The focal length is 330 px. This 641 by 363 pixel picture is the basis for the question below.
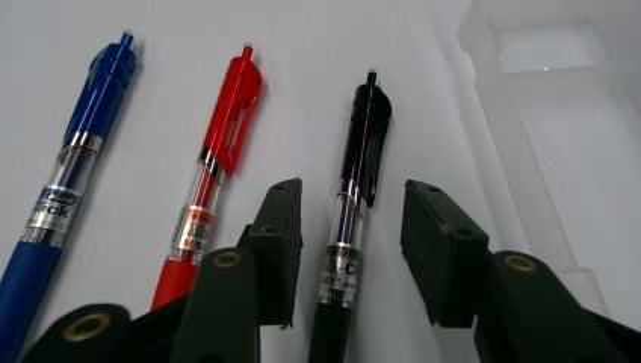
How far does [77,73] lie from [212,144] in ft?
0.263

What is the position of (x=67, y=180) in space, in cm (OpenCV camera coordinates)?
(-9.3, 0.0, 12.0)

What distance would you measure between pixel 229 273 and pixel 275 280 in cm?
1.2

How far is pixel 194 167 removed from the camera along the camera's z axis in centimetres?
13.2

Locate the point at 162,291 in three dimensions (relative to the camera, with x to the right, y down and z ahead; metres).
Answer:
(-0.051, 0.036, 0.107)

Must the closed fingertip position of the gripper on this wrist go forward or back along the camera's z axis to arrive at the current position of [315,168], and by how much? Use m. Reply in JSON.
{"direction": "forward", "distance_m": 0.020}

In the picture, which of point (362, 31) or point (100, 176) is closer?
point (100, 176)

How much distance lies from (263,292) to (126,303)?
71 millimetres

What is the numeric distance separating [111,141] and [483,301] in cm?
14.4

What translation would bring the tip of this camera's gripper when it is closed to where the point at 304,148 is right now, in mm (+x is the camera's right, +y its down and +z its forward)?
(-15, -20, 23)

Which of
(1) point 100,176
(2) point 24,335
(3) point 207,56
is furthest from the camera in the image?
(3) point 207,56

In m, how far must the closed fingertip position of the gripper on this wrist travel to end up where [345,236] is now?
0.013

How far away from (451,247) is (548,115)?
0.111 meters

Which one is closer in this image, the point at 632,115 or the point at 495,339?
the point at 495,339

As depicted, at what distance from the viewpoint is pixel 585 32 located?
16.0 centimetres

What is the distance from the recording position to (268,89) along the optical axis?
14.5 centimetres

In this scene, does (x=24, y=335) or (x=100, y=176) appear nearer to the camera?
(x=24, y=335)

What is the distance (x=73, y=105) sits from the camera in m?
0.141

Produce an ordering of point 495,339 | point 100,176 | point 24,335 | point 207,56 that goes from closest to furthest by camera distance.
1. point 495,339
2. point 24,335
3. point 100,176
4. point 207,56

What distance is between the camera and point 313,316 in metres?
0.113

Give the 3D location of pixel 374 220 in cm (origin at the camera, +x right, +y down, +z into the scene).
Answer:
(2.1, 1.5, 12.5)

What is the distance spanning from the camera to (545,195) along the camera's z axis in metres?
0.114

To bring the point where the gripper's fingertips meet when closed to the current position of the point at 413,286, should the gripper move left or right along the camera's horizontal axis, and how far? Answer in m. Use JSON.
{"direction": "right", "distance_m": 0.025}

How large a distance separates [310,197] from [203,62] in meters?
0.081

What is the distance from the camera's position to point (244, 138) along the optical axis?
134mm

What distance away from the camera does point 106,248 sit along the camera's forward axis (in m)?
0.120

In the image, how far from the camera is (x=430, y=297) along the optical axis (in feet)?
0.258
